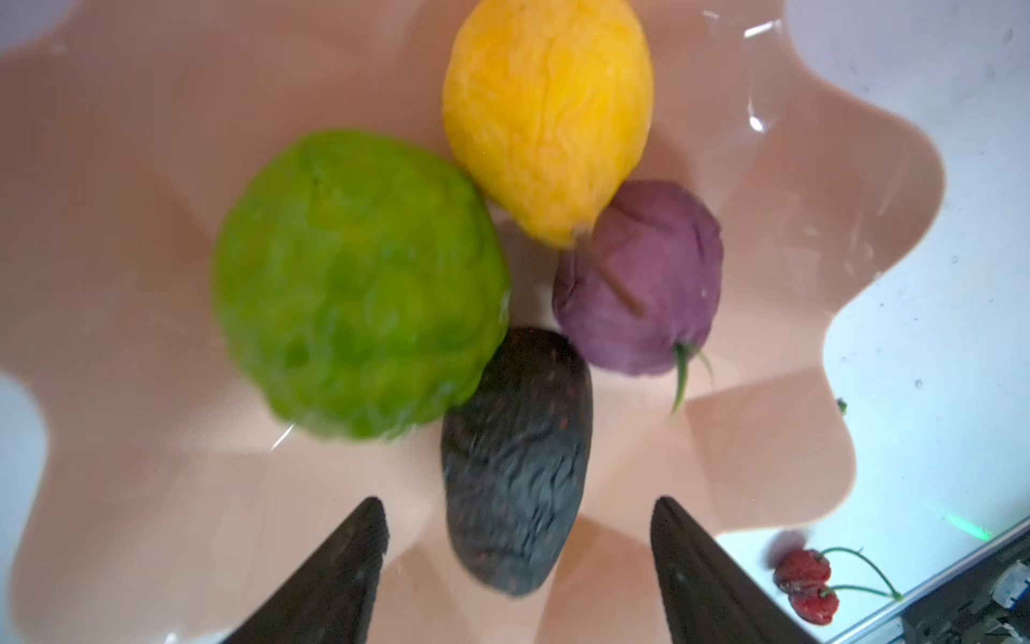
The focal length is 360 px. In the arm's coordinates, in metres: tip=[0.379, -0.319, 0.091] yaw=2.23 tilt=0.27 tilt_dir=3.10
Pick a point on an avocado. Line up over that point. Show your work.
Avocado: at (515, 463)
Where the gripper would land: (503, 481)
Error right in the picture: about 0.004 m
Error up in the picture: about 0.005 m
Picture right, in the arm's axes = (cos(yaw), sin(yaw)) = (cos(2.23), sin(2.23)) = (-0.612, 0.790)
Picture up, in the arm's axes = (-sin(yaw), cos(yaw)) = (-0.790, -0.612)
Move = error right * picture right + error up * picture up = 0.004 * (-0.612, 0.790) + 0.005 * (-0.790, -0.612) = (-0.006, 0.000) m
New position = tip + move = (0.379, -0.319) + (-0.006, 0.000) = (0.373, -0.319) m
Length of the move = sqrt((-0.006)^2 + 0.000^2) = 0.006 m
Already lined up (within 0.02 m)? 0.006 < 0.02, so yes
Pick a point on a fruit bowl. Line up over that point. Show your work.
Fruit bowl: at (781, 446)
Where the gripper would land: (503, 481)
Error right in the picture: about 0.104 m
Error up in the picture: about -0.005 m, ignoring height (the point only appears above the landing spot because of the viewpoint)
Picture right, in the arm's axes = (cos(yaw), sin(yaw)) = (cos(2.23), sin(2.23)) = (-0.612, 0.790)
Picture up, in the arm's axes = (-sin(yaw), cos(yaw)) = (-0.790, -0.612)
Move = error right * picture right + error up * picture up = 0.104 * (-0.612, 0.790) + (-0.005) * (-0.790, -0.612) = (-0.060, 0.085) m
New position = tip + move = (0.379, -0.319) + (-0.060, 0.085) = (0.319, -0.234) m
Length of the move = sqrt((-0.060)^2 + 0.085^2) = 0.104 m
Already lined up (within 0.02 m)? 0.104 >= 0.02, so no
